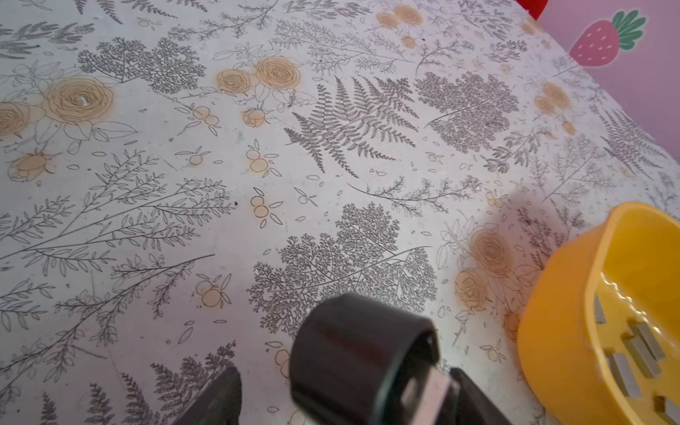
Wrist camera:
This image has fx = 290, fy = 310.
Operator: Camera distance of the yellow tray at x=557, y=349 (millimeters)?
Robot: 164 mm
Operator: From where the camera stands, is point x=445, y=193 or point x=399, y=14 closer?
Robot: Point x=445, y=193
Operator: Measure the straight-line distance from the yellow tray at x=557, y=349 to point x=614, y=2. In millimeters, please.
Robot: 547 mm
